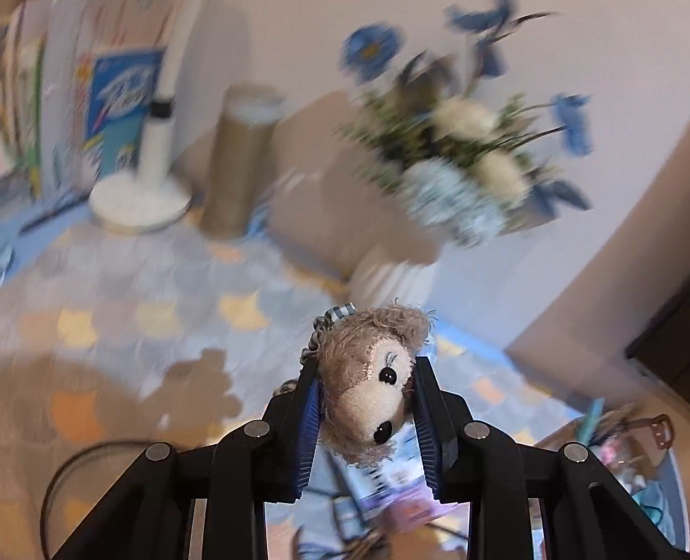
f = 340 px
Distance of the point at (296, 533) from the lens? 202 mm
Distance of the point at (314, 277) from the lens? 445 mm
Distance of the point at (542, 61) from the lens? 269 mm
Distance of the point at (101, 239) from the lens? 321 mm
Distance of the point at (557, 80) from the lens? 276 mm
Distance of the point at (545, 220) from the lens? 371 mm
